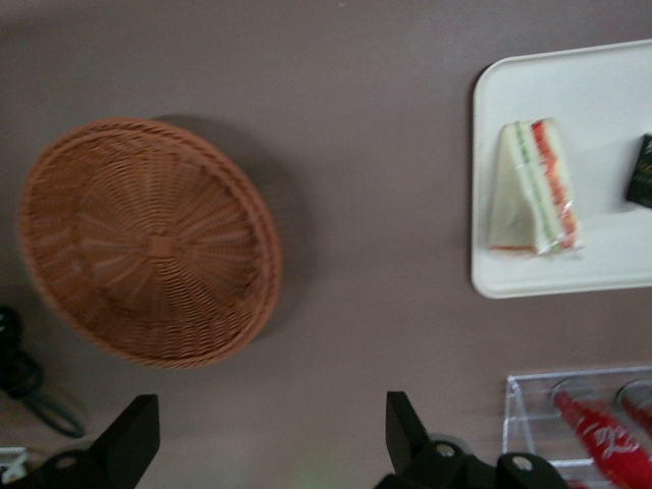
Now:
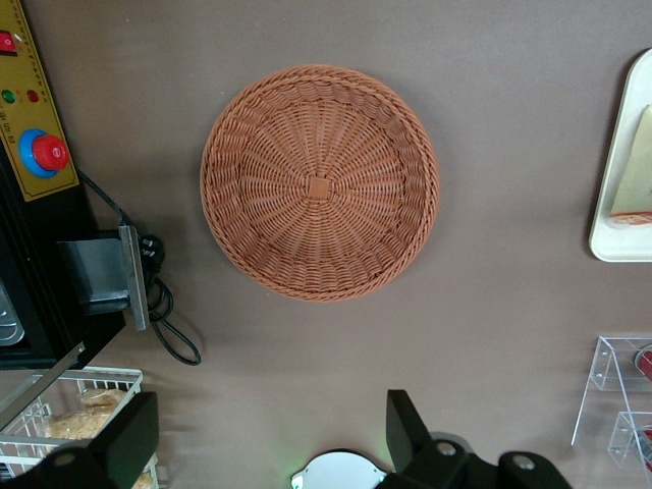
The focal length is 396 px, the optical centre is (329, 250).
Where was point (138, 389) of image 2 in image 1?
[19, 468]
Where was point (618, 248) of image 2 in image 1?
[508, 281]
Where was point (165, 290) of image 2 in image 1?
[31, 363]
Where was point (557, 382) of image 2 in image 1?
[472, 428]
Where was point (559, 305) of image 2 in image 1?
[457, 346]
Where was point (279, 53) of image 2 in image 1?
[93, 105]
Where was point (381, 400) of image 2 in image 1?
[286, 460]
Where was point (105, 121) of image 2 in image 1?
out of view
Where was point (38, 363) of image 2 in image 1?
out of view
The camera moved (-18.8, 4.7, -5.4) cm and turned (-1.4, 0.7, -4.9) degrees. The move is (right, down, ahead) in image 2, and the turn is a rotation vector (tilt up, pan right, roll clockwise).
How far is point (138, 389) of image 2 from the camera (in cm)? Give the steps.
In image 1: (19, 468)
Lens distortion: small
Corrected for the turn = (19, 468) rotated by (1.4, -0.7, 4.9) degrees = (-2, 430)
Parallax in x = -2 - 138 = -140 px
Pixels from centre = -2 - 329 = -331 px
Depth = (focal length * move right - pixels from centre * move ahead) / parallax = (396 * (-18.8) - (-331) * (-5.4)) / (-140) = (-7444.8 - 1787.4) / (-140) = -9232.2 / (-140) = 65.9 cm
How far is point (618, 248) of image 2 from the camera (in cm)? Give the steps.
In image 1: (508, 281)
Lens distortion: small
Corrected for the turn = (508, 281) rotated by (1.4, -0.7, 4.9) degrees = (499, 286)
Parallax in x = 499 - 618 = -119 px
Pixels from centre = 499 - 329 = 170 px
Depth = (focal length * move right - pixels from centre * move ahead) / parallax = (396 * (-18.8) - 170 * (-5.4)) / (-119) = (-7444.8 - (-918)) / (-119) = -6526.8 / (-119) = 54.8 cm
